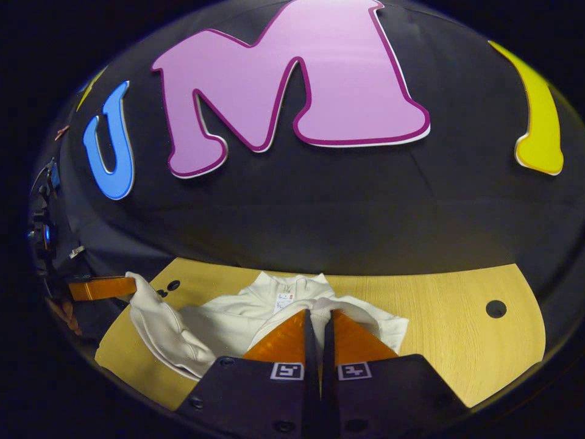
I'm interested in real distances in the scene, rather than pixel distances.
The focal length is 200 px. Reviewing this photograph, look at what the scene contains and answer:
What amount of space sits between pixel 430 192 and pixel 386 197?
7.5 centimetres

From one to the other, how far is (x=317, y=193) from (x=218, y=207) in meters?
0.20

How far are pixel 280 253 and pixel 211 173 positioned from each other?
0.809 feet

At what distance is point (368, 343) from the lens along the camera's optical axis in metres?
0.07

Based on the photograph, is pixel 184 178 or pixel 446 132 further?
pixel 184 178

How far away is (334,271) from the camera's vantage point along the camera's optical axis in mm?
446

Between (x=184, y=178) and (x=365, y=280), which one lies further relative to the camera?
(x=365, y=280)

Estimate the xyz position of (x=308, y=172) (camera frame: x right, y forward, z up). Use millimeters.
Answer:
(22, 277, 78)

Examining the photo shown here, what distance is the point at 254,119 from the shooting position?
23.3 cm

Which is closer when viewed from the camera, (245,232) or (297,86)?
(297,86)

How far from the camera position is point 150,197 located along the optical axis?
39.9 cm

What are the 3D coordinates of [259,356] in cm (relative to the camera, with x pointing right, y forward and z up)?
(-1.7, 6.7, -7.0)

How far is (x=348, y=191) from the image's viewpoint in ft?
0.93

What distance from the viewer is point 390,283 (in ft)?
1.29

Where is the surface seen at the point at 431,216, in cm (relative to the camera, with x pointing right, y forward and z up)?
(23.3, 27.0, 0.8)

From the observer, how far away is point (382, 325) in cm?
28.6

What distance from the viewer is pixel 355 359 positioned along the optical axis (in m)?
0.06

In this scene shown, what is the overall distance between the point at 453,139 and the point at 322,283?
421mm

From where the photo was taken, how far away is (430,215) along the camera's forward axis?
270 mm

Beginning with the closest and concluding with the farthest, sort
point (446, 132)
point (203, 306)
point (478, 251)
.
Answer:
point (446, 132), point (478, 251), point (203, 306)

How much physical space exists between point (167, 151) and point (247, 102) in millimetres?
197

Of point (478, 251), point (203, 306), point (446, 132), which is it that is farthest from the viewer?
point (203, 306)

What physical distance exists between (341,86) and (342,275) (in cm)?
44.4
